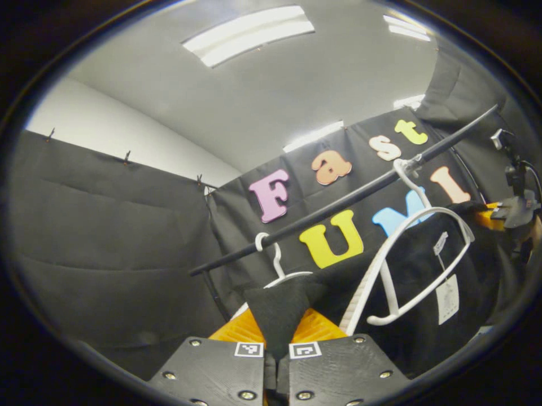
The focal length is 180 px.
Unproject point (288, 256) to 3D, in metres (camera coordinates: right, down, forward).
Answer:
(0.096, 0.343, 0.967)

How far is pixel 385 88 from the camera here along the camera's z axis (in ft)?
5.480

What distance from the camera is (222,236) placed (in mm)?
1131

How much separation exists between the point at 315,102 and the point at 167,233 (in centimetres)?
245.0

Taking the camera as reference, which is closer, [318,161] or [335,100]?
[318,161]

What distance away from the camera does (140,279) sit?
56.4cm

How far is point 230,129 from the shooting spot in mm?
2244

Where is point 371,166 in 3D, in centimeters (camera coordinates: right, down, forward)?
(62.2, -26.3, 97.5)

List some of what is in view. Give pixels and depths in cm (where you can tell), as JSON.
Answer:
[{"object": "white hanger", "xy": [413, 248]}, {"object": "black knitted garment", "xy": [413, 288]}, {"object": "dark rail", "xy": [346, 199], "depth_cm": 25.1}, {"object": "white tag", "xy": [446, 298]}]

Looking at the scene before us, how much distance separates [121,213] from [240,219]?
29.12 inches

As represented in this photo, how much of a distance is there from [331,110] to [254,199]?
2097 millimetres

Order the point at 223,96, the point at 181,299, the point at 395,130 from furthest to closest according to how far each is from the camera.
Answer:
1. the point at 223,96
2. the point at 395,130
3. the point at 181,299

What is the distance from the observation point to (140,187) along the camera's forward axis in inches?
33.42

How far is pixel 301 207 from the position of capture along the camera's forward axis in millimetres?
1061

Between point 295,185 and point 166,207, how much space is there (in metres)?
0.811

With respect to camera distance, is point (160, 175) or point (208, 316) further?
point (160, 175)

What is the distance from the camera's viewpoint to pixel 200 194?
1.280 meters

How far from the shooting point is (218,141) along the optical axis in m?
2.381
